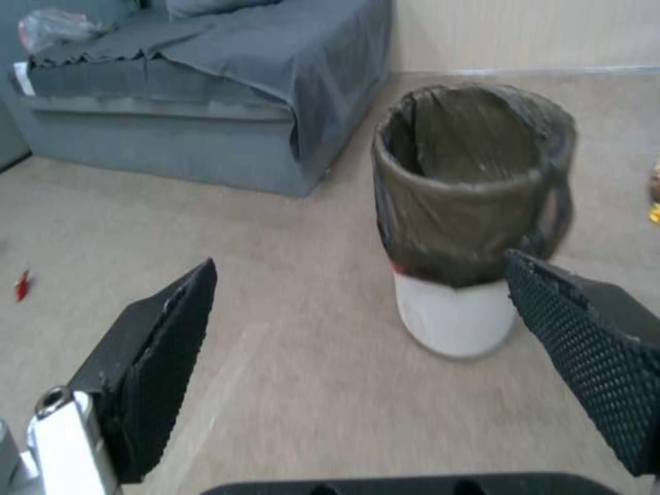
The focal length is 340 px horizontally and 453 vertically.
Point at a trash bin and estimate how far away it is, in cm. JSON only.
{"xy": [473, 159], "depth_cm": 54.5}
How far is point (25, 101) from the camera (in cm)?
122.3
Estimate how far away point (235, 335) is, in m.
0.633
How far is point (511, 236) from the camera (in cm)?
39.8
